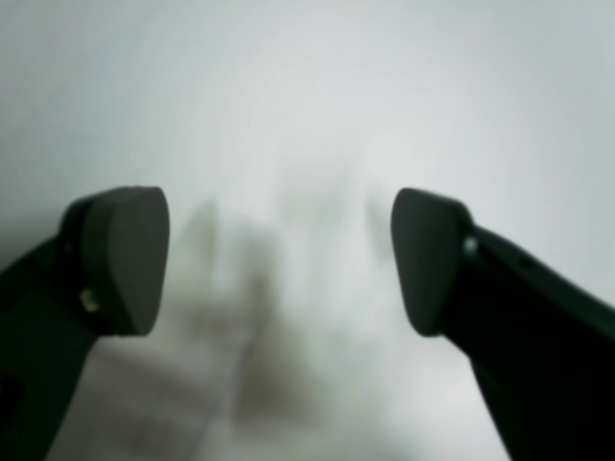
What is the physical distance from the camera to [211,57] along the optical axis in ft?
0.77

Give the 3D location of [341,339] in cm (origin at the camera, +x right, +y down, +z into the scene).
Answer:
(1.8, 6.0, 19.5)

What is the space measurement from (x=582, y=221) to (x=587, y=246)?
0.02 m

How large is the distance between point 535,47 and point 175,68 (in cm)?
25.9

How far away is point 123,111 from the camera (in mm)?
215

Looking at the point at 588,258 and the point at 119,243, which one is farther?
the point at 588,258

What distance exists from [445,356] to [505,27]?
0.24 m

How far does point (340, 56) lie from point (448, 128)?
0.291 feet

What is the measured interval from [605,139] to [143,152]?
305 millimetres

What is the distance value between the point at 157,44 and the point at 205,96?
0.05 m

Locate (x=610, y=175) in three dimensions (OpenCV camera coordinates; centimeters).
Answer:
(19.7, -3.6, 24.6)

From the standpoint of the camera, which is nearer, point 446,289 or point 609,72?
point 446,289

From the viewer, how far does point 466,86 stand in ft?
0.83

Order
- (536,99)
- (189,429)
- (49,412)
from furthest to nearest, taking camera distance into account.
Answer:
(536,99) → (189,429) → (49,412)

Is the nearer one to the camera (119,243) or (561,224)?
(119,243)

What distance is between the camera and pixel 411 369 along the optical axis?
0.638 feet

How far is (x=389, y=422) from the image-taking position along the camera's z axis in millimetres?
186

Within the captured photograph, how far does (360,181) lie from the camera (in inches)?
8.71

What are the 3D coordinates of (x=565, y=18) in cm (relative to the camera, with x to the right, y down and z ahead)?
(19.5, -16.2, 28.2)

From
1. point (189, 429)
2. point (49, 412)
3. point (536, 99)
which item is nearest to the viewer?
point (49, 412)

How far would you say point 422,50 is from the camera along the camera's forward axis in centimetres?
25.7

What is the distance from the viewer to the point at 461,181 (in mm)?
230

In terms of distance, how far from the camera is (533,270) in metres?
0.07
